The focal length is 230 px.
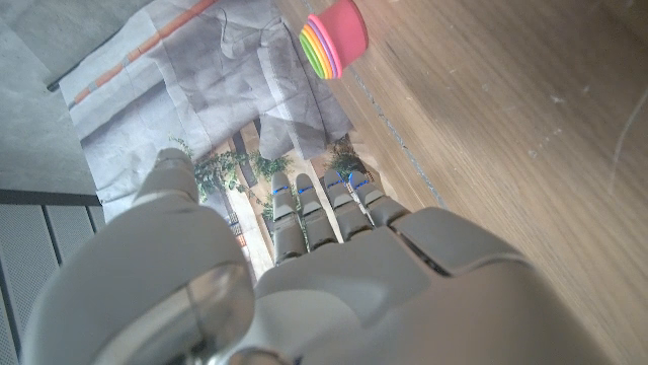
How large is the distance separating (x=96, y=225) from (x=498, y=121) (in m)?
1.93

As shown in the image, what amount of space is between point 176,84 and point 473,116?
858 mm

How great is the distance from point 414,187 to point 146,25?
101.7 cm

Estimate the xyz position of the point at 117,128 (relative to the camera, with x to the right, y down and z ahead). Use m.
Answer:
(-0.680, -0.185, 0.766)

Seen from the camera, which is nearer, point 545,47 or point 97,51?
point 545,47

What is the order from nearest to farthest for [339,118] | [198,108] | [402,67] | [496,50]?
[496,50]
[402,67]
[339,118]
[198,108]

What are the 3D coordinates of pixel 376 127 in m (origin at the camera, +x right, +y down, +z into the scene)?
(0.105, -0.102, 0.416)

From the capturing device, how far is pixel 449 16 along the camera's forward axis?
0.443 feet

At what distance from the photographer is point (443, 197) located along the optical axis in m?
0.30

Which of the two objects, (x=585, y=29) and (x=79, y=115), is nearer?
(x=585, y=29)

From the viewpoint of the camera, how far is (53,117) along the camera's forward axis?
0.97m

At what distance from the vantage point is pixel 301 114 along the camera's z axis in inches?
26.57

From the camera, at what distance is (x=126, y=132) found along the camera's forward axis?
0.76 meters

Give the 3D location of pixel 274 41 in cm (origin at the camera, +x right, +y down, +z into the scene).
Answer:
(-13.6, -41.6, 69.9)

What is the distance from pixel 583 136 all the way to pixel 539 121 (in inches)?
0.77

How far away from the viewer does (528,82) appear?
113mm

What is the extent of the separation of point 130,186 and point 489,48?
0.95 meters

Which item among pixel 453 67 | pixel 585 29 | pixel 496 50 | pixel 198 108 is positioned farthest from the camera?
pixel 198 108

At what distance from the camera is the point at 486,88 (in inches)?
5.44

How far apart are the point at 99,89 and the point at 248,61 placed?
0.58 metres

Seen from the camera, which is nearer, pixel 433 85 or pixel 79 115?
pixel 433 85

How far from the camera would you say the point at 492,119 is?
0.15 meters

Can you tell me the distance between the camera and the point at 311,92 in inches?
26.33
